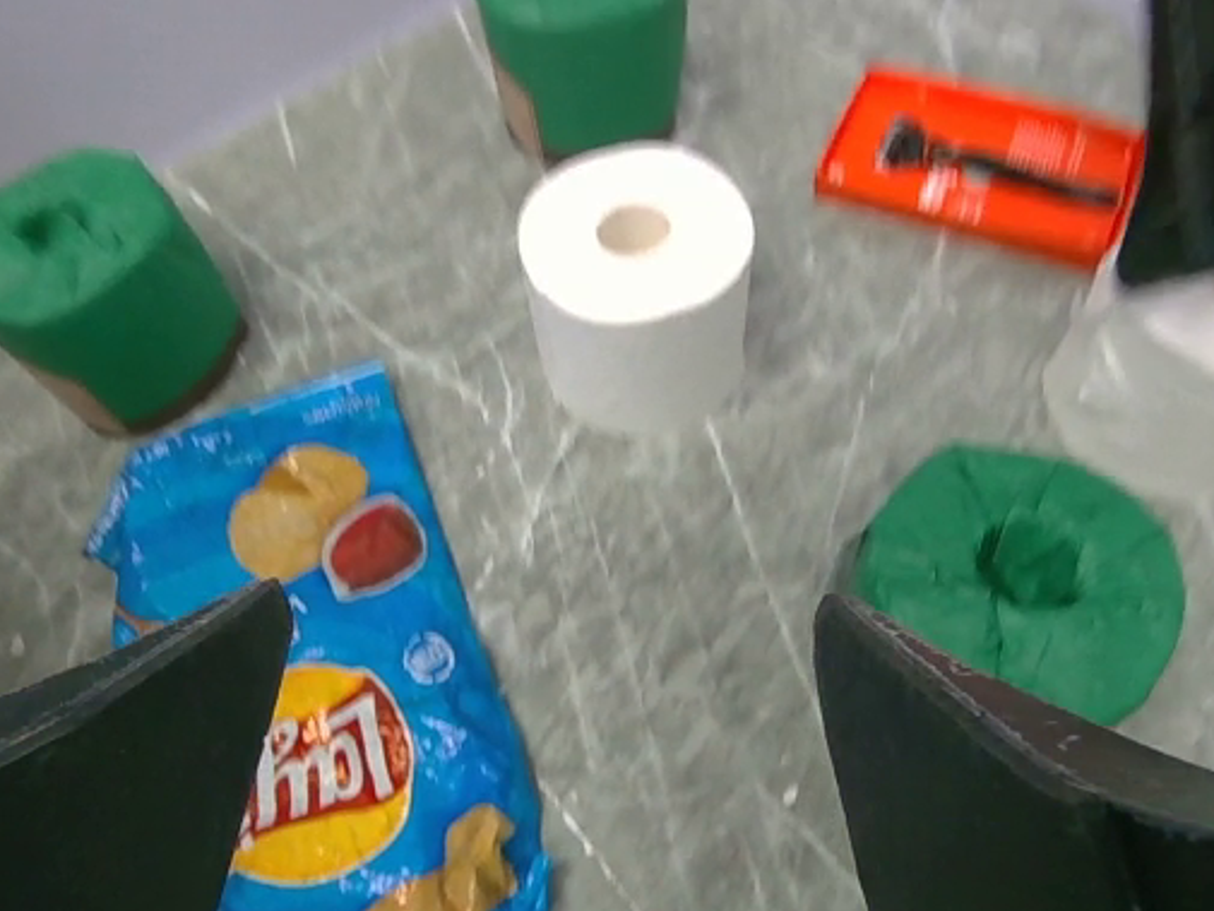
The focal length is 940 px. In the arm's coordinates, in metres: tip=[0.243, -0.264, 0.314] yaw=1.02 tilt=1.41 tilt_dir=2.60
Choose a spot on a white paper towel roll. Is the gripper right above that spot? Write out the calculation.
White paper towel roll: at (631, 231)
Going straight down, the gripper lands at: (616, 886)
Offset right in the image ~ 0.012 m
Offset up in the image ~ 0.284 m
Image right, in the arm's axes = (cos(yaw), sin(yaw)) = (cos(1.02), sin(1.02)) = (0.523, 0.852)
Image up, in the arm's axes = (-sin(yaw), cos(yaw)) = (-0.852, 0.523)
Move = offset right * image right + offset up * image up = 0.012 * (0.523, 0.852) + 0.284 * (-0.852, 0.523) = (-0.236, 0.159) m
New position = tip + move = (0.243, -0.264) + (-0.236, 0.159) = (0.007, -0.105) m
Length of the move = sqrt((-0.236)**2 + 0.159**2) = 0.285 m
Lined up (within 0.02 m)? 0.285 >= 0.02, so no
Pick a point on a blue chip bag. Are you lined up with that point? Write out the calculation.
Blue chip bag: at (385, 885)
Going straight down, the gripper lands at: (616, 886)
Offset right in the image ~ -0.095 m
Offset up in the image ~ -0.004 m
Image right, in the arm's axes = (cos(yaw), sin(yaw)) = (cos(1.02), sin(1.02)) = (0.523, 0.852)
Image up, in the arm's axes = (-sin(yaw), cos(yaw)) = (-0.852, 0.523)
Move = offset right * image right + offset up * image up = -0.095 * (0.523, 0.852) + (-0.004) * (-0.852, 0.523) = (-0.046, -0.083) m
New position = tip + move = (0.243, -0.264) + (-0.046, -0.083) = (0.197, -0.347) m
Length of the move = sqrt((-0.046)**2 + (-0.083)**2) = 0.095 m
Lined up (within 0.02 m)? 0.095 >= 0.02, so no
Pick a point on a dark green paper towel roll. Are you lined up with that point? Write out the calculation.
Dark green paper towel roll: at (75, 265)
Going straight down, the gripper lands at: (616, 886)
Offset right in the image ~ -0.258 m
Offset up in the image ~ 0.264 m
Image right, in the arm's axes = (cos(yaw), sin(yaw)) = (cos(1.02), sin(1.02)) = (0.523, 0.852)
Image up, in the arm's axes = (-sin(yaw), cos(yaw)) = (-0.852, 0.523)
Move = offset right * image right + offset up * image up = -0.258 * (0.523, 0.852) + 0.264 * (-0.852, 0.523) = (-0.360, -0.082) m
New position = tip + move = (0.243, -0.264) + (-0.360, -0.082) = (-0.117, -0.346) m
Length of the move = sqrt((-0.360)**2 + (-0.082)**2) = 0.369 m
Lined up (within 0.02 m)? 0.369 >= 0.02, so no
